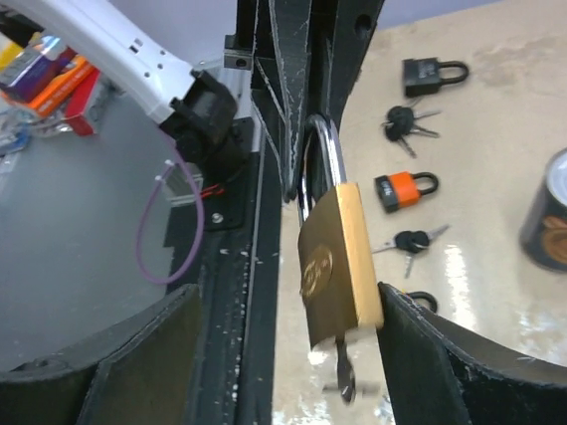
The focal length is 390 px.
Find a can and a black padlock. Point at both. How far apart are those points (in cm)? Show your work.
Can: at (562, 228), depth ≈ 32.6 cm
Black padlock: at (423, 80), depth ≈ 52.4 cm
Difference across the image ≈ 21.4 cm
Depth difference = 52.4 - 32.6 = 19.8 cm
Distance = sqrt(difference across the image^2 + depth difference^2) = sqrt(21.4^2 + 19.8^2) = 29.2 cm
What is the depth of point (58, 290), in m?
0.554
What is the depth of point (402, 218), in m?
0.462
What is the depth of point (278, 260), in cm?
48.5
